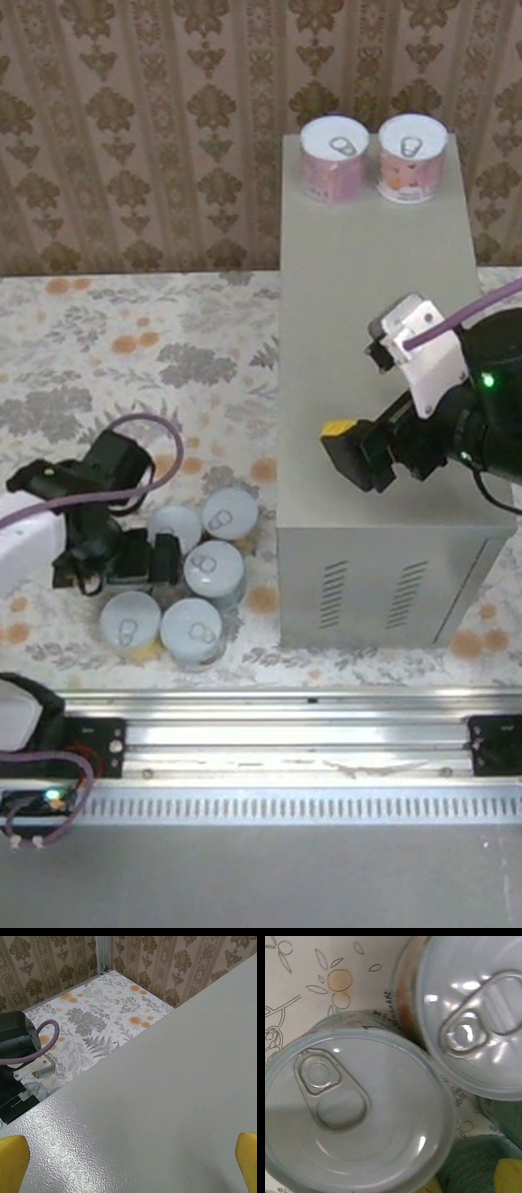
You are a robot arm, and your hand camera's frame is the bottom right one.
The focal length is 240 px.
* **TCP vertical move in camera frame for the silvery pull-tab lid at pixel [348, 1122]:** Up
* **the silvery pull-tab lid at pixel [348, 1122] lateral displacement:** Left 0.9 cm
